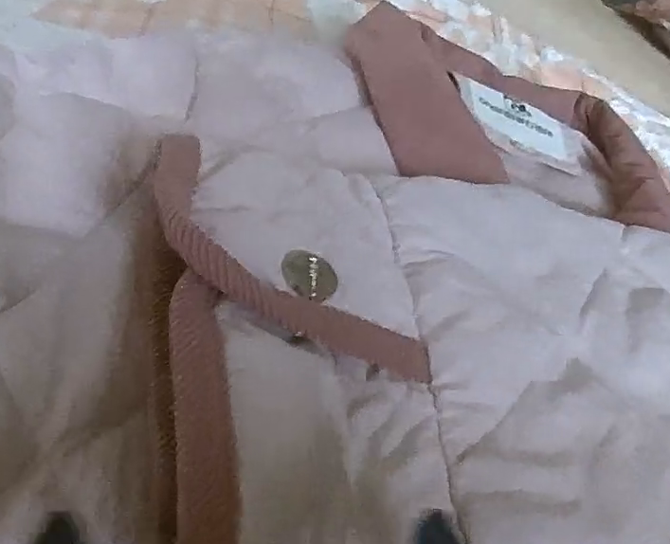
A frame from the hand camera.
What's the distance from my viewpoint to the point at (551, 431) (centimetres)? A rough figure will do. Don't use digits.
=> sixteen centimetres
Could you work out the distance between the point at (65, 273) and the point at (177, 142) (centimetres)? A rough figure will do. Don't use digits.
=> five centimetres
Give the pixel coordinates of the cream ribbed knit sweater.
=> cream ribbed knit sweater not found
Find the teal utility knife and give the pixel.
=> not in this picture
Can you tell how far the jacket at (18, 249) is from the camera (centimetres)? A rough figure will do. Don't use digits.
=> fifteen centimetres
